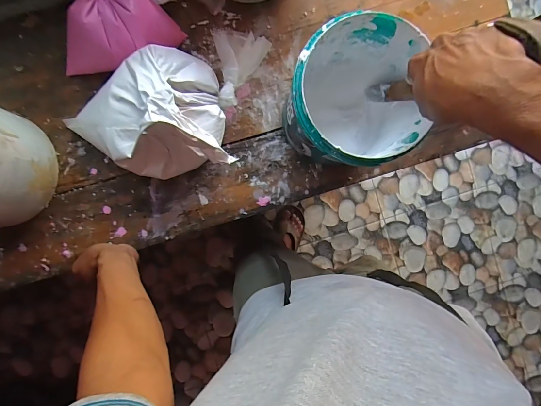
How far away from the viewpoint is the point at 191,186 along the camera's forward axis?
0.499 meters

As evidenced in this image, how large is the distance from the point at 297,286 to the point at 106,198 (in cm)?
32.2

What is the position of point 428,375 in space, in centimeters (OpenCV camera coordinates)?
(11.8, 13.0, 25.0)

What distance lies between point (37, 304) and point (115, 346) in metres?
1.297

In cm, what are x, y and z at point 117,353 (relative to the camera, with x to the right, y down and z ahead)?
(-13.7, 13.4, 27.5)

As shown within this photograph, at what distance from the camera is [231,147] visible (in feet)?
1.656

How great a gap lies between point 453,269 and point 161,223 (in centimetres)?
130.0

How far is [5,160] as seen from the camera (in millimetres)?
352

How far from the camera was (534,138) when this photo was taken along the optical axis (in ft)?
0.766

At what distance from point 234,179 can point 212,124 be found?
4.13 inches

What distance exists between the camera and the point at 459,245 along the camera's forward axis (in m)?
1.386

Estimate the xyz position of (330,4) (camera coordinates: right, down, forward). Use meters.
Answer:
(0.095, -0.317, 0.519)

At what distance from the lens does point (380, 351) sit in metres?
0.265

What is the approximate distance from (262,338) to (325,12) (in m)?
0.491

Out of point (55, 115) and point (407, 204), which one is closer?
point (55, 115)

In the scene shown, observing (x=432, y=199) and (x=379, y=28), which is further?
(x=432, y=199)

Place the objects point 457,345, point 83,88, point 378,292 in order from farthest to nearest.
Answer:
point 83,88, point 378,292, point 457,345

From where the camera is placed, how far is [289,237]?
3.973ft

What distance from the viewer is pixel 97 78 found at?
0.482 m

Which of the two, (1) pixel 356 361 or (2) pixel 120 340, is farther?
(2) pixel 120 340

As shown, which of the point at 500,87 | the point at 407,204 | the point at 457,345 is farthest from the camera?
the point at 407,204

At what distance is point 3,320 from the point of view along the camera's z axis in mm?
1156

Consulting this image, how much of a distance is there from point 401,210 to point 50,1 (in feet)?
4.203
